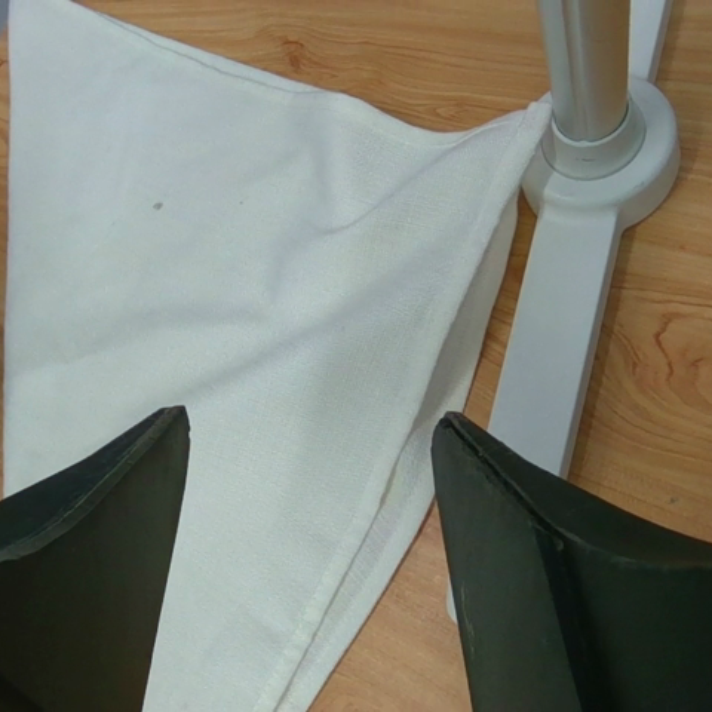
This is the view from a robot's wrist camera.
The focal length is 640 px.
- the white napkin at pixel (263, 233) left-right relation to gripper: Left.
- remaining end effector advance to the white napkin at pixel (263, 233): 176 mm.
